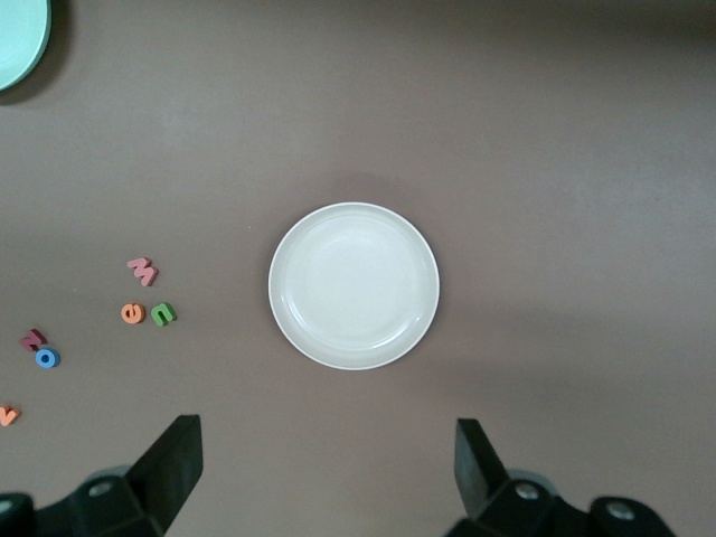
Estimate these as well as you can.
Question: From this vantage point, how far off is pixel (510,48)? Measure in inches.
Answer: 18.9 in.

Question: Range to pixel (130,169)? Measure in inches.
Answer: 20.3 in.

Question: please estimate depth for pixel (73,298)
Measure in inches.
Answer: 21.4 in.

